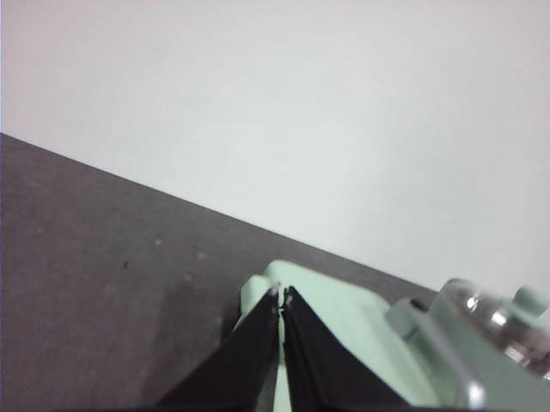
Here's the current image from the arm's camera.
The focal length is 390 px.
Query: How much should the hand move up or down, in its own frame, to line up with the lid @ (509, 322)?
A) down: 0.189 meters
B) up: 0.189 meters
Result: A
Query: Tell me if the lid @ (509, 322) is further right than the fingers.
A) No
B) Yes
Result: B
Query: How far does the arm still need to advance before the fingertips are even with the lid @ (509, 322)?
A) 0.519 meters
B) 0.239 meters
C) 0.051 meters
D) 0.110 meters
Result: B
